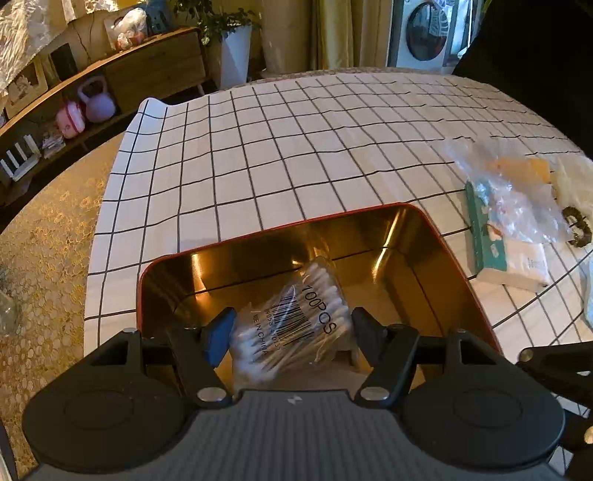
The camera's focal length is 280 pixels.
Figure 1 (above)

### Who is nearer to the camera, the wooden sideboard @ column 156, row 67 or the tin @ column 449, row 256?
the tin

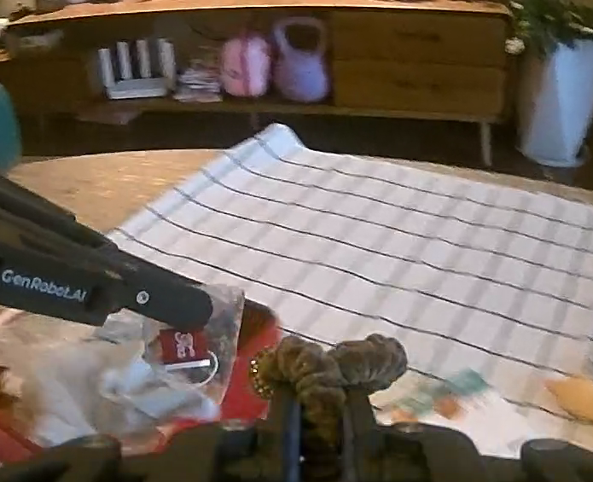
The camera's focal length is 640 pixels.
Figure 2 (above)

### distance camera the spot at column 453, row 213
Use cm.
around 67.0 cm

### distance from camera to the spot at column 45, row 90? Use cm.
around 213.5 cm

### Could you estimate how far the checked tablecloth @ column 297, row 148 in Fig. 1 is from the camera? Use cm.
around 30.5 cm

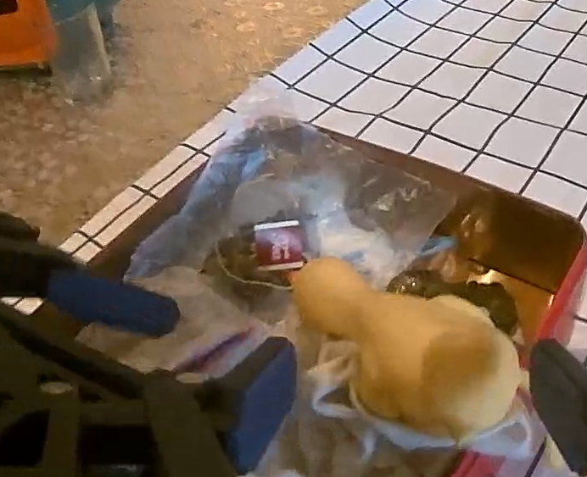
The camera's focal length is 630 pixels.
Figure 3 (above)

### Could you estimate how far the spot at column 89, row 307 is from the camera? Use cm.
around 20.8 cm

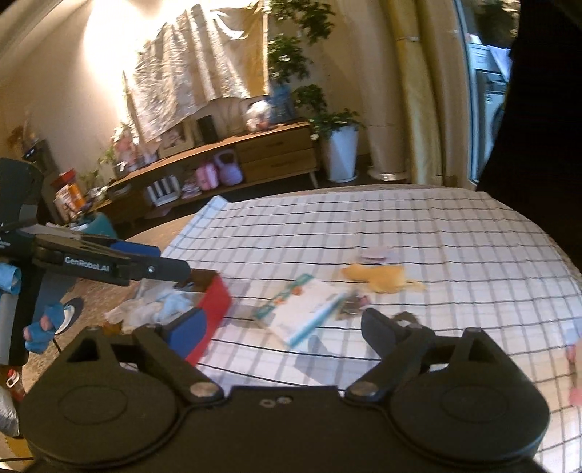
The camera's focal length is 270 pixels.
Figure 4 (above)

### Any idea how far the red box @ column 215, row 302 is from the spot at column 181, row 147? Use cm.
around 192.4 cm

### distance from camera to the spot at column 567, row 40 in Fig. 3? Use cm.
around 46.3 cm

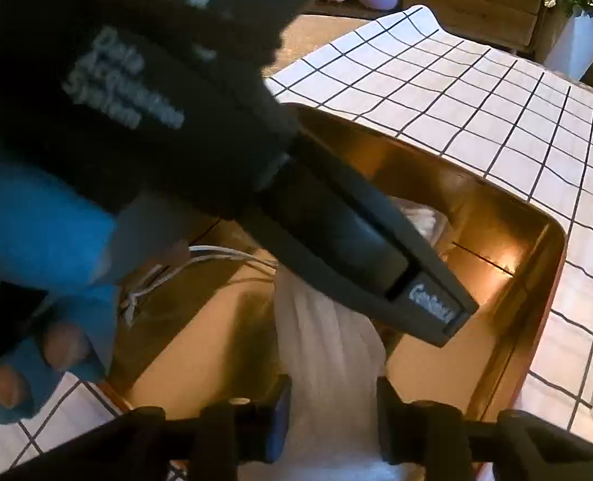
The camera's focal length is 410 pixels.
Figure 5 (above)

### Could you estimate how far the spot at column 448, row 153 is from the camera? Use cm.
around 29.9 cm

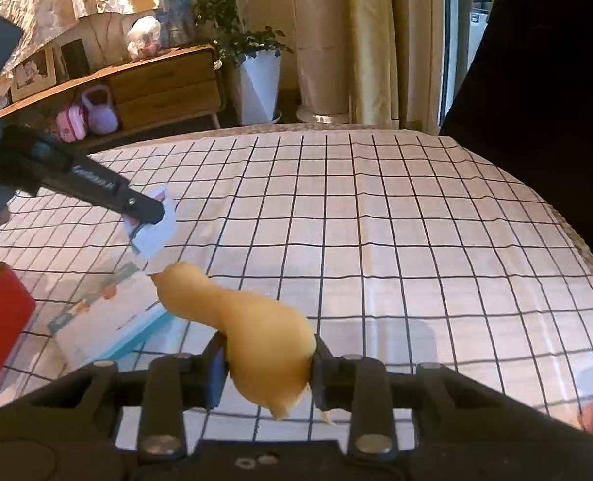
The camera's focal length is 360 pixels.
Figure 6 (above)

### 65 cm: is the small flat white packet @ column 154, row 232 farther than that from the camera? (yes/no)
no

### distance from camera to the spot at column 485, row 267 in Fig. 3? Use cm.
around 29.8 cm

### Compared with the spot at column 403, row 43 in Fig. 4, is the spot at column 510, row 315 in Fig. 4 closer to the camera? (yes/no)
yes

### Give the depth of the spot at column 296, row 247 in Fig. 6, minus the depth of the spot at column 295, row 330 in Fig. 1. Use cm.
23.4 cm

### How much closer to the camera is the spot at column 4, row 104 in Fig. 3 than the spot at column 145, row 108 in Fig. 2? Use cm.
156.7 cm

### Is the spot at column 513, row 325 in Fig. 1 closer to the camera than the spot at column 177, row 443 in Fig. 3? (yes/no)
no

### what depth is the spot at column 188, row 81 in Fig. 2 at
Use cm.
around 201.4 cm

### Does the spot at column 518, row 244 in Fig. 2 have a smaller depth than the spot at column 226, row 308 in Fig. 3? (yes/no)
no

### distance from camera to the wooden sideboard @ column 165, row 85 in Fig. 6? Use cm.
around 151.3 cm

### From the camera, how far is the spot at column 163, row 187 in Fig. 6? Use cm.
around 49.3 cm

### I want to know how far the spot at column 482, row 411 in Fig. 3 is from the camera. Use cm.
around 17.4 cm

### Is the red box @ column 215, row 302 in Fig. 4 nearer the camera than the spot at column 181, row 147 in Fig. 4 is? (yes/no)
yes

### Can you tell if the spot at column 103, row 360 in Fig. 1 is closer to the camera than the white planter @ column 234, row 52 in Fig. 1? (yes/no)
yes

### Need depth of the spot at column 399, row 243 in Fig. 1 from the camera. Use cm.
around 19.3 cm

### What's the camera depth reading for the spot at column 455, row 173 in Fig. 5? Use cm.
around 19.8 cm

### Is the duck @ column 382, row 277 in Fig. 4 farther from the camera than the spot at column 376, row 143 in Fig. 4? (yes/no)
no

